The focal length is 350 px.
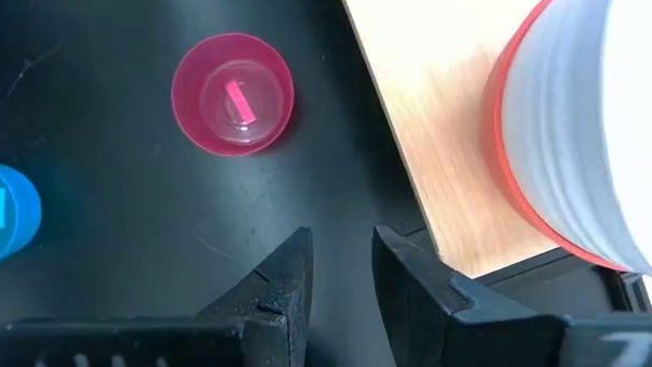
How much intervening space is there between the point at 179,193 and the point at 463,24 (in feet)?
1.028

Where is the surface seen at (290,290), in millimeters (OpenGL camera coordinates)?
(-7, -20, -67)

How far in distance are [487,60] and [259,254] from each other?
0.928 ft

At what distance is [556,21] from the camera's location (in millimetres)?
142

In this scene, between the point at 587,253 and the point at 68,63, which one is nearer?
the point at 587,253

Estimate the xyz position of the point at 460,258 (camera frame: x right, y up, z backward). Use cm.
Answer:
(9.1, -5.1, -24.1)

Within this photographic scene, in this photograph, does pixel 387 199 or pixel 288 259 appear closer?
pixel 288 259

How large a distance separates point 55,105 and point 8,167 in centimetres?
8.3

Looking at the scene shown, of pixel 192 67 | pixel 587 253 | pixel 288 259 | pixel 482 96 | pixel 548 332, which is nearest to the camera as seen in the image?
pixel 548 332

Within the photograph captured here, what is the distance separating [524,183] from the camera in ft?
0.537

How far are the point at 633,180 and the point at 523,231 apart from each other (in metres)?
0.130

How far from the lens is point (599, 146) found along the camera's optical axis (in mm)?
119

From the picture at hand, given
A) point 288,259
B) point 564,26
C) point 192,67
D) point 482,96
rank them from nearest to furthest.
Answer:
1. point 288,259
2. point 564,26
3. point 482,96
4. point 192,67

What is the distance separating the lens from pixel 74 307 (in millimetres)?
386

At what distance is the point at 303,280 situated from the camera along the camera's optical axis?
7.5 cm

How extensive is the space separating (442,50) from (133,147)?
1.069 feet

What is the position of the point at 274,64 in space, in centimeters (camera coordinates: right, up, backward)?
(-5.2, 12.0, -35.7)

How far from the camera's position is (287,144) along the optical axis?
38.2 cm

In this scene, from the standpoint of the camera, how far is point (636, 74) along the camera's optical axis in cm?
11.4

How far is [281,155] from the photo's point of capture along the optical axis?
38.3 centimetres

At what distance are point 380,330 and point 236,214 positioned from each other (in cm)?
20.3

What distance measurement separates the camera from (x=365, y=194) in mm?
384

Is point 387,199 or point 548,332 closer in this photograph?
point 548,332
